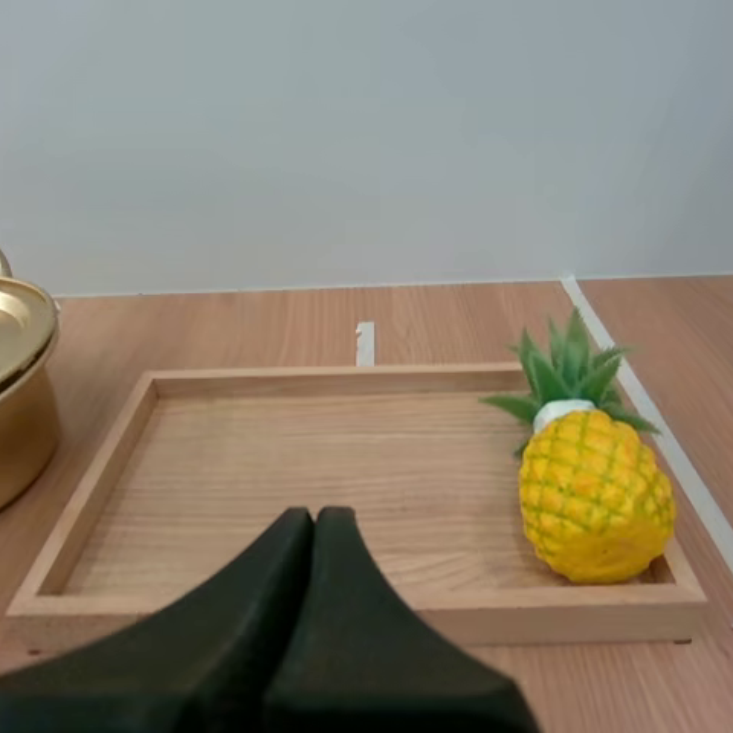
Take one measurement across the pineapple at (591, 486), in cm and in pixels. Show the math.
True span ≈ 10.9 cm
Edges: (549, 353), (621, 581)
Apparent span = √((621 - 549)² + (581 - 353)²) = 239 px
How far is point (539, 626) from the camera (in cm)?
22.2
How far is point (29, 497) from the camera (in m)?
0.301
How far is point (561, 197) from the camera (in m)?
0.442
